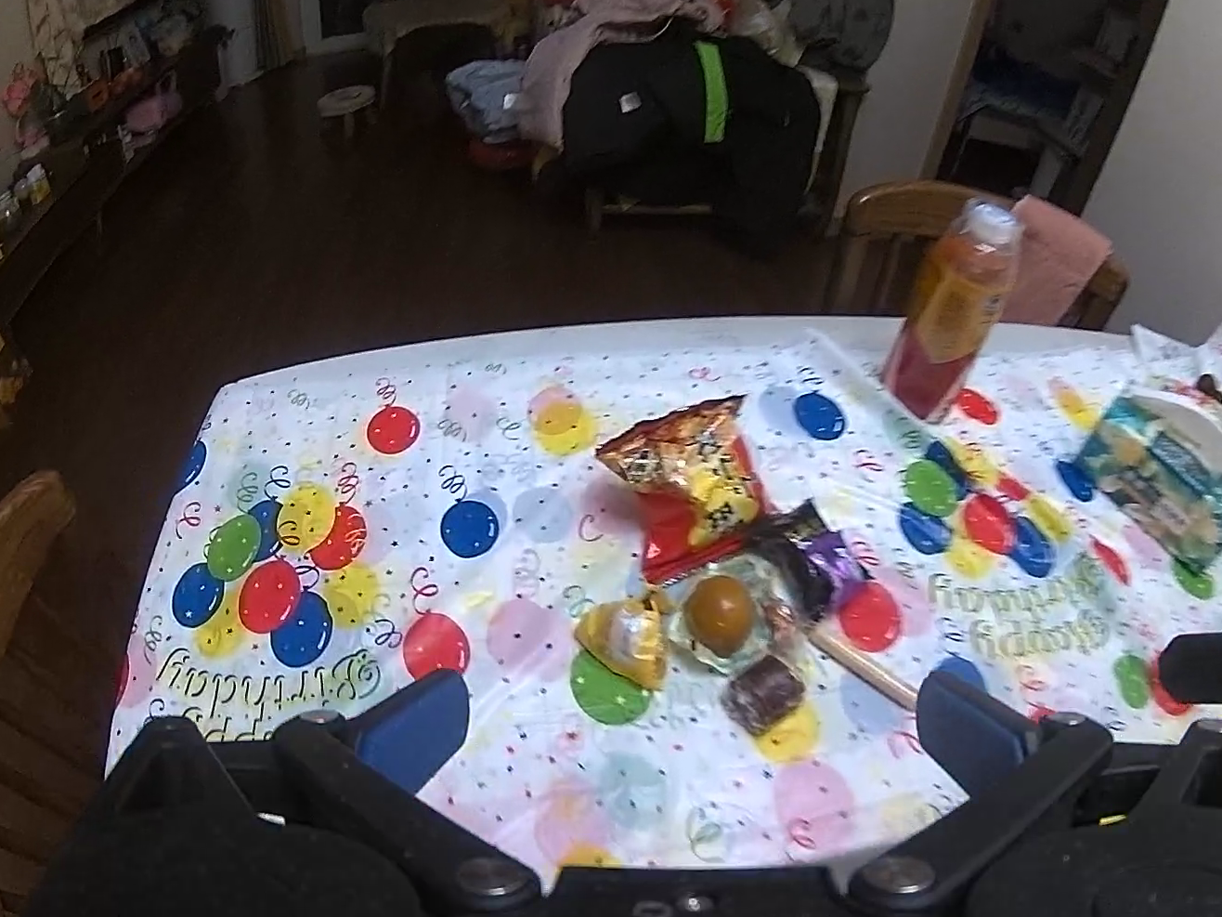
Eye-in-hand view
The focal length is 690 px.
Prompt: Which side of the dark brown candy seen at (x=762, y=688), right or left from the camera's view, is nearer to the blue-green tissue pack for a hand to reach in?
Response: Right

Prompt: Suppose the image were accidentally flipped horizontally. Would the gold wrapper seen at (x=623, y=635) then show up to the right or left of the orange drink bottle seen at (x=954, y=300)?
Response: Right

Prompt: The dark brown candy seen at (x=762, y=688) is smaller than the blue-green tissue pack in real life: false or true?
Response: True

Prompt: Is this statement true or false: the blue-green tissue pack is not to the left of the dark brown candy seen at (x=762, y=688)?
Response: True

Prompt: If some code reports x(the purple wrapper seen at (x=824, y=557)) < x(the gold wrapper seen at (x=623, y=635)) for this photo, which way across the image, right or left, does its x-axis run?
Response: Left

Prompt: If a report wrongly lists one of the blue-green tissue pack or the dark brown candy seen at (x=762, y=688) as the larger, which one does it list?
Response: The dark brown candy

